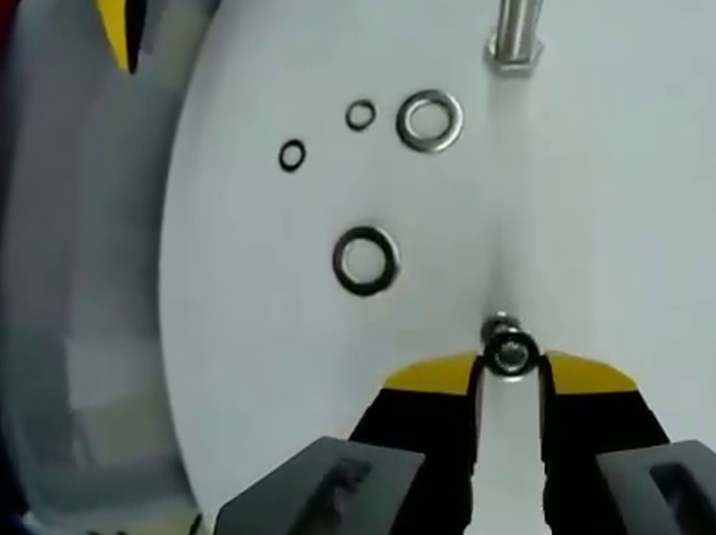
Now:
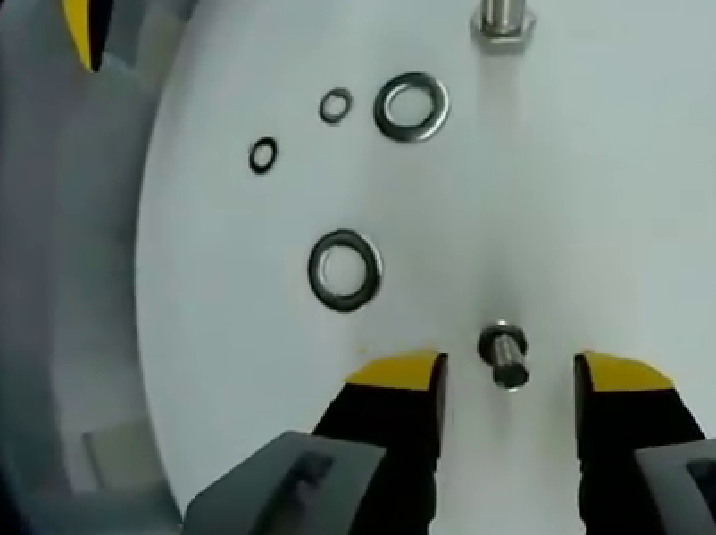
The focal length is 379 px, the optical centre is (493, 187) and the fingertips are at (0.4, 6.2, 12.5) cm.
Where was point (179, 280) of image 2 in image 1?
[204, 265]
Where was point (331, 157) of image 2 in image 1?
[355, 162]
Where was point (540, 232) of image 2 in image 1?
[539, 237]
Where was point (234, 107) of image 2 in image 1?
[261, 108]
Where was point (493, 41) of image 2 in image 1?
[504, 68]
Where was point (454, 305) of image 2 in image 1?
[462, 296]
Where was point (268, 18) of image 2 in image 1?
[294, 26]
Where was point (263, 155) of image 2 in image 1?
[291, 155]
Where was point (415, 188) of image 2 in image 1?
[431, 193]
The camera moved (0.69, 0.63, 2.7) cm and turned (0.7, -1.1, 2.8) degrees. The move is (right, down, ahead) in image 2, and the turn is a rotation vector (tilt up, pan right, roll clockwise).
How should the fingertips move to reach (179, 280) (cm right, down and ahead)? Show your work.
Same point in image 1: (204, 265)
Lens distortion: too large to triangulate
Depth ~ 15.1 cm
Right of the camera ~ -17.4 cm
Down from the camera ~ 5.2 cm
From the fingertips = (right, down, depth) - fingertips = (-17.4, 5.2, 15.1) - (0.4, 6.2, 12.5) = (-17.8, -1.0, 2.6) cm
Would the fingertips close on that exact spot? no
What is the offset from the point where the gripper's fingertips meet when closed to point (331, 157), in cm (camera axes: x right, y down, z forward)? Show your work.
Same point in image 1: (355, 162)
Lens distortion: too large to triangulate
Depth ~ 16.9 cm
Right of the camera ~ -7.7 cm
Down from the camera ~ -1.4 cm
From the fingertips = (right, down, depth) - fingertips = (-7.7, -1.4, 16.9) - (0.4, 6.2, 12.5) = (-8.1, -7.6, 4.4) cm
Would the fingertips close on that exact spot? no
